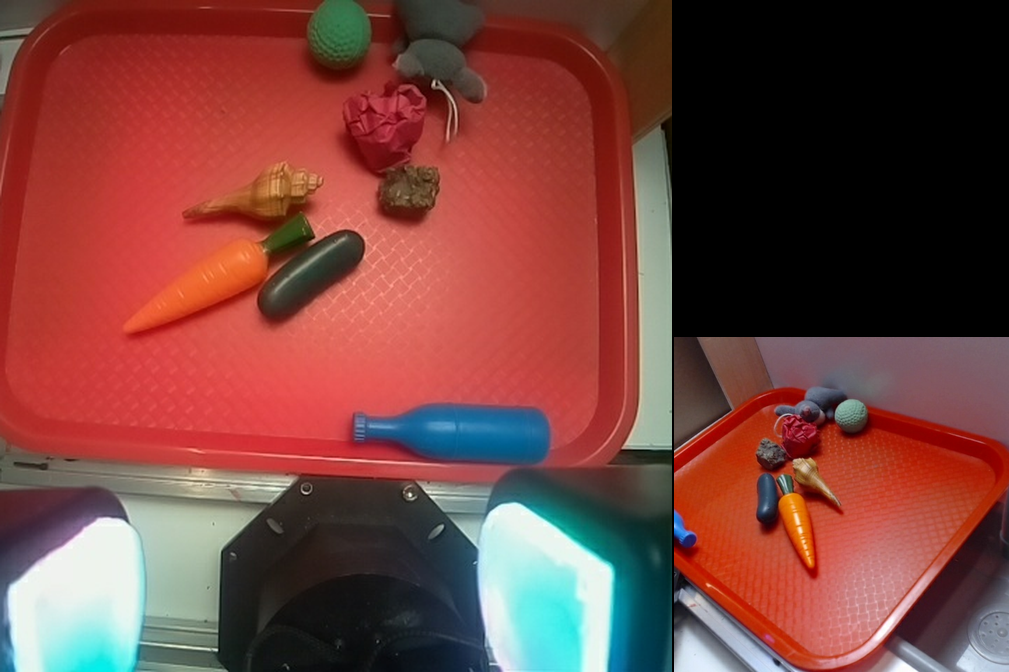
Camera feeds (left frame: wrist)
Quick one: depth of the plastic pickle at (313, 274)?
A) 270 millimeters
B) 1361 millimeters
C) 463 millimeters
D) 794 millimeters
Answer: A
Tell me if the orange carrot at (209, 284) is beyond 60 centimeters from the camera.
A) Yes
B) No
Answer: B
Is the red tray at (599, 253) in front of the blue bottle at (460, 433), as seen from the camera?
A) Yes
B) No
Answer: B
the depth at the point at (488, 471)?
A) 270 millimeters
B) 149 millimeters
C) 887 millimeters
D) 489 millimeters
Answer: A
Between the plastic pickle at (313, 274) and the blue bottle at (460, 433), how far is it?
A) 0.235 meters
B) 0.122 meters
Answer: B
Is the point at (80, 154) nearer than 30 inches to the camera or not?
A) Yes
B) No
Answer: A
